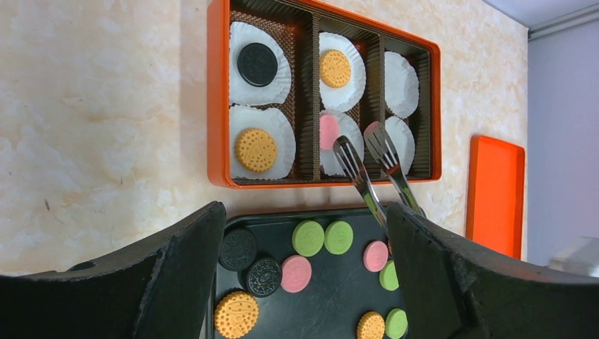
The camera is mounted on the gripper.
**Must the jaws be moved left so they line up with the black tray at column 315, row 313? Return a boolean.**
false

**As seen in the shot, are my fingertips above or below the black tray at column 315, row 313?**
above

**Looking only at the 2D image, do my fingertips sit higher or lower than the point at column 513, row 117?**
lower

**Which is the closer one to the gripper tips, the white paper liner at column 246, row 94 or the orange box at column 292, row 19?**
the white paper liner

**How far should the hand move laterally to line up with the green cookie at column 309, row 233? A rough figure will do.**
right by 5 millimetres

